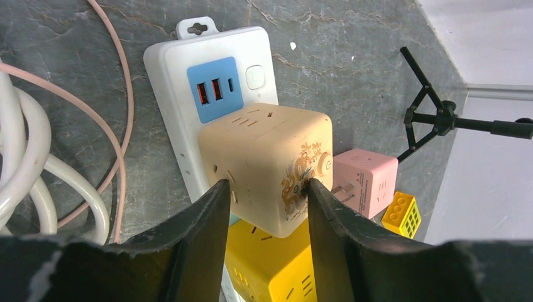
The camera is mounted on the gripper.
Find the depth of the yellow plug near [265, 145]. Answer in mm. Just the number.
126
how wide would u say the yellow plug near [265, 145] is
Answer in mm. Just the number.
75
